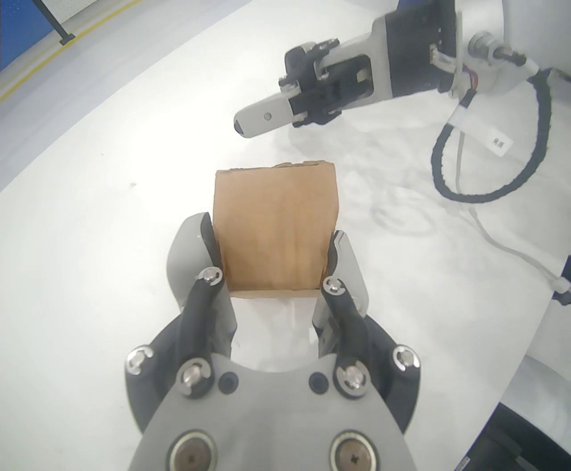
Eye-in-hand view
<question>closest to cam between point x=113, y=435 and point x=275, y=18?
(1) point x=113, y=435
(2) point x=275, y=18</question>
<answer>1</answer>
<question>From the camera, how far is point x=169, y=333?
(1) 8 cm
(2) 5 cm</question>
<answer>1</answer>
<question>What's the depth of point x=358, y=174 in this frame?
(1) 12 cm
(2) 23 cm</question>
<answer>2</answer>
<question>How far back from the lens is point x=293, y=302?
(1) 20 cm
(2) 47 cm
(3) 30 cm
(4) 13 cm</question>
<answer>1</answer>
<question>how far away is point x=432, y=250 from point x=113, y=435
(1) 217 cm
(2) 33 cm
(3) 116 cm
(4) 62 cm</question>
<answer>2</answer>
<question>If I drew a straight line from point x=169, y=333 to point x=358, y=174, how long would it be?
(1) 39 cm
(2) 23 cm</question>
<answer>2</answer>
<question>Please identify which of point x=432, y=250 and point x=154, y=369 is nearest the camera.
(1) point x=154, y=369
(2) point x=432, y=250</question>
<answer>1</answer>
